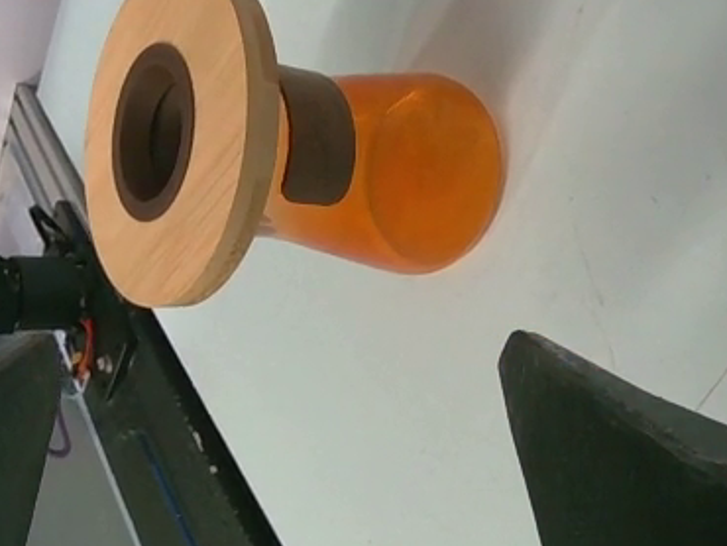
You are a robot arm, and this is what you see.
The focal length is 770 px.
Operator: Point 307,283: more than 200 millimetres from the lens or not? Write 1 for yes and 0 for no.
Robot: 1
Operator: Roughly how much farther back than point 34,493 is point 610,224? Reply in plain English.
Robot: Point 610,224 sits 162 millimetres further back.
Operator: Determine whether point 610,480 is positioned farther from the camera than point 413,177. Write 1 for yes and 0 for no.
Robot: 0
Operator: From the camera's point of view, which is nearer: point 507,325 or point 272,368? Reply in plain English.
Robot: Closer: point 507,325
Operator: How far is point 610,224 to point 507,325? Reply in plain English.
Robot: ~60 millimetres
